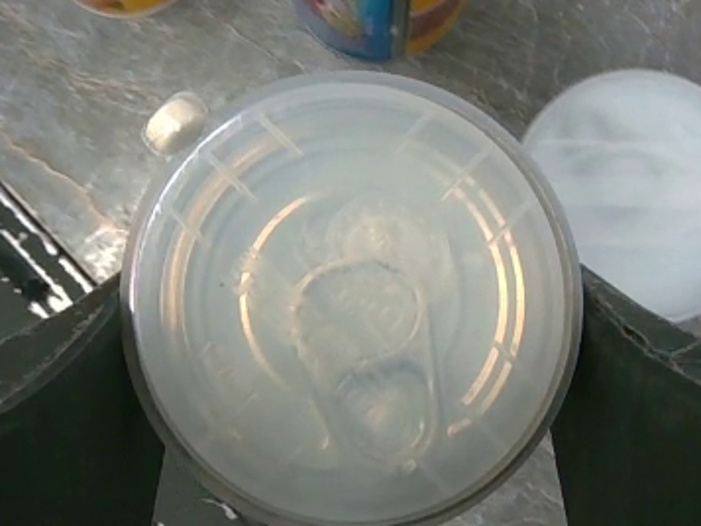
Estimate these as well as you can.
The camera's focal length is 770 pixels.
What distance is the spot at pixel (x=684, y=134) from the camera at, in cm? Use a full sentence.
From the lens, the spot at pixel (x=684, y=134) is about 19.7 cm away.
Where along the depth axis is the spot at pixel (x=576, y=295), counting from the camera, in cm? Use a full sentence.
Looking through the camera, the spot at pixel (x=576, y=295) is about 11.2 cm away.
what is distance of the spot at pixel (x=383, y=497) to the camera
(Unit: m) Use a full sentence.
From where the picture was taken, the spot at pixel (x=383, y=497) is about 0.108 m away.
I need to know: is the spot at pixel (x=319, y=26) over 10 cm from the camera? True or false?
true
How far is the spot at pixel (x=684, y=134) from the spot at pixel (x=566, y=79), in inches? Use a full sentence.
The distance separating the spot at pixel (x=684, y=134) and the spot at pixel (x=566, y=79) is roughly 3.1 in.
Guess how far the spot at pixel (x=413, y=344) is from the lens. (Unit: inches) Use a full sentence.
The distance from the camera to the spot at pixel (x=413, y=344) is 4.3 in.
